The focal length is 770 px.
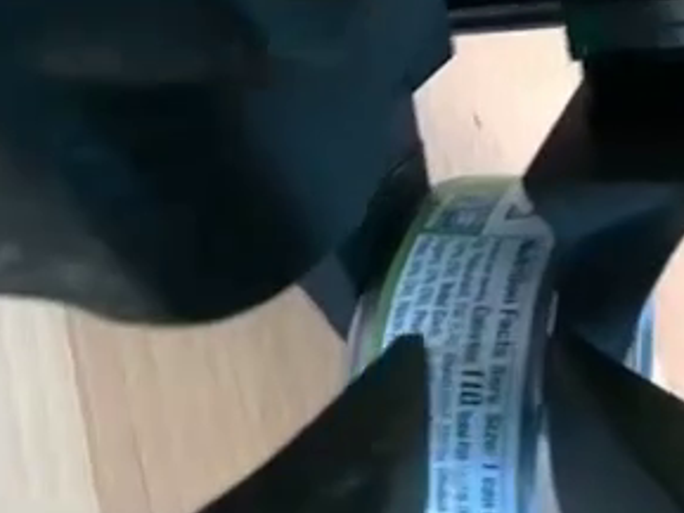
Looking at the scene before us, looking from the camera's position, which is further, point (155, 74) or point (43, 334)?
point (43, 334)

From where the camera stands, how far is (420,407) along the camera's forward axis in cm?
8.6

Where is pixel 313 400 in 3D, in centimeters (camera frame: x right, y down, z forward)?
(-0.6, 3.4, 18.4)

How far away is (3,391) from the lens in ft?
0.571

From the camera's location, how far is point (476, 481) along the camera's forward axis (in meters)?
0.107

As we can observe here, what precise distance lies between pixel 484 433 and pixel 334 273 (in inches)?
1.49

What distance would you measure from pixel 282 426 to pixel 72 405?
0.046m

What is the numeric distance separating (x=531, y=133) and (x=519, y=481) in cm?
12.1

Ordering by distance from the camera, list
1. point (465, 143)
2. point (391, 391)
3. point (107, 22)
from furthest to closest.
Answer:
point (465, 143)
point (391, 391)
point (107, 22)

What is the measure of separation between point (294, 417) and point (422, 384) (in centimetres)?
9.7

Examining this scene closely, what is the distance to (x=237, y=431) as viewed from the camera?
18.1 cm

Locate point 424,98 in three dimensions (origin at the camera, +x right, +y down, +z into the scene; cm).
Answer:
(2.2, -4.2, 20.1)

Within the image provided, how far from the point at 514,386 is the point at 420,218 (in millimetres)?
34

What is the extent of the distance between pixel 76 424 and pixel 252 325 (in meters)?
0.043

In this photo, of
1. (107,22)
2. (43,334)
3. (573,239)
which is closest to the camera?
(107,22)

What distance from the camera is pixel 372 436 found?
2.87 inches

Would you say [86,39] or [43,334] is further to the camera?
[43,334]

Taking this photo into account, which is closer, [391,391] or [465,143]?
[391,391]

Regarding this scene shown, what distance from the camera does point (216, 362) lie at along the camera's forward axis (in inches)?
7.18

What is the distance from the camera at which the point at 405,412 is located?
80mm

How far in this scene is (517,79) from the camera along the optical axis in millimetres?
207

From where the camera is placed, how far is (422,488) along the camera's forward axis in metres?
0.089

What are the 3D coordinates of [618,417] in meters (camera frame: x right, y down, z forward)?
(0.030, 0.017, 0.080)
